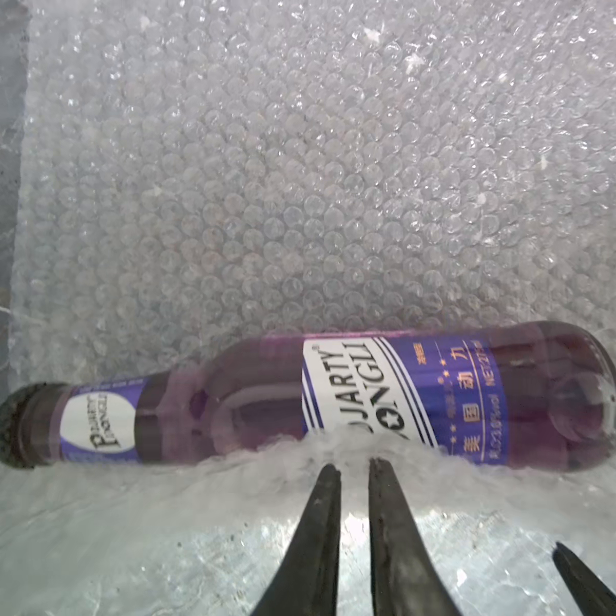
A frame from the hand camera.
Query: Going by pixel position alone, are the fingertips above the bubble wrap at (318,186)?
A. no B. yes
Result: A.
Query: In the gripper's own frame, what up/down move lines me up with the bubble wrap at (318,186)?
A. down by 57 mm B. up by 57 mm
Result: B.
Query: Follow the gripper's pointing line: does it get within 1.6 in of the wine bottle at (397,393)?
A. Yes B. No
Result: A.
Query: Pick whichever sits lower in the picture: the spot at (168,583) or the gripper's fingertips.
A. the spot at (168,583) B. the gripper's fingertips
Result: A.
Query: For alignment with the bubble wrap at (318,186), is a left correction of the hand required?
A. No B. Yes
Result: B.
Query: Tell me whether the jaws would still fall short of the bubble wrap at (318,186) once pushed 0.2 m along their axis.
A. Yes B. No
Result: B.
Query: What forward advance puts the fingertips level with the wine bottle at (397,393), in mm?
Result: 16 mm
